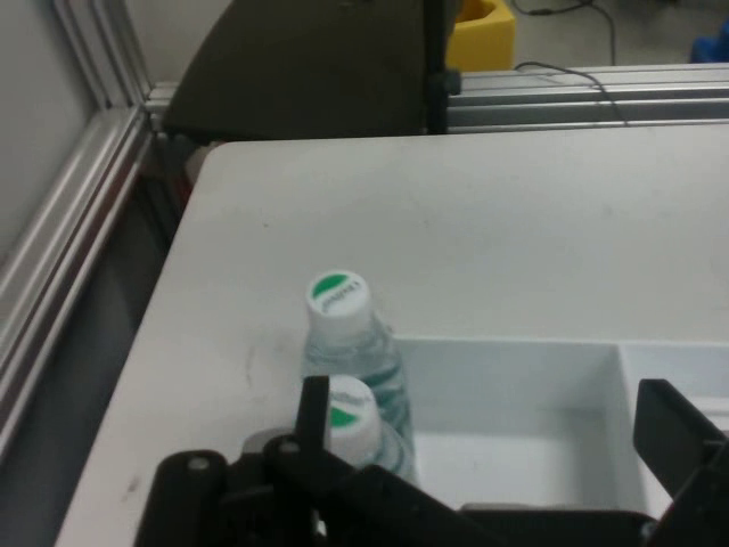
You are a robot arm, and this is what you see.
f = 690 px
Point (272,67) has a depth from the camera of 88.9cm.
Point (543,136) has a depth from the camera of 72.1cm.
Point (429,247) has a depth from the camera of 62.5cm.
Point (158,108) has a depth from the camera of 92.8cm.
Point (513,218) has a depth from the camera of 64.0cm.
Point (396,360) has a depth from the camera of 37.4cm.
